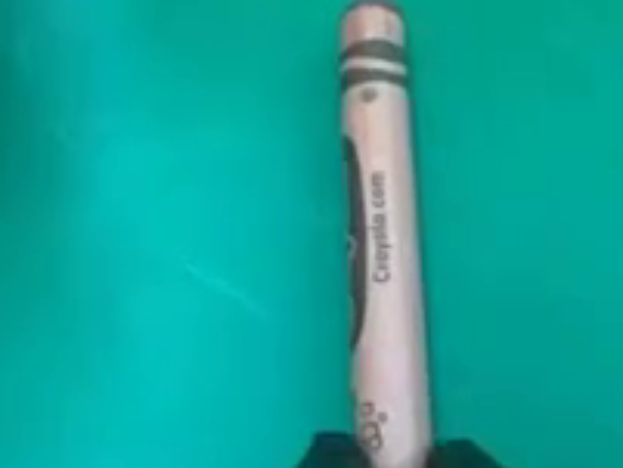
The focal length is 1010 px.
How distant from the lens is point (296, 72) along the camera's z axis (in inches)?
5.41

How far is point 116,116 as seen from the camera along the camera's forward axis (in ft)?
0.446

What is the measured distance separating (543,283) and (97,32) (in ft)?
0.228

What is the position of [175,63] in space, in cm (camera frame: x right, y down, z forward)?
(-1.9, -2.3, 13.9)

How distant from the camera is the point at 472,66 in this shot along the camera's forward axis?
0.136 meters

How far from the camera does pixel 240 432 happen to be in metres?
0.117

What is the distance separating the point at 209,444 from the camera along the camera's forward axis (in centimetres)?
11.7

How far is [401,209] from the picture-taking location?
0.116 meters

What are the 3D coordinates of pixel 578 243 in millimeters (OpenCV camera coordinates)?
(33, 1, 124)

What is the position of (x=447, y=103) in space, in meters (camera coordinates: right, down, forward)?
(0.018, -0.017, 0.133)

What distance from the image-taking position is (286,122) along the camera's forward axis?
13.4 centimetres

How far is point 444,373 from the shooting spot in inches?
4.63

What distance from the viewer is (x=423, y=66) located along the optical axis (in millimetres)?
136
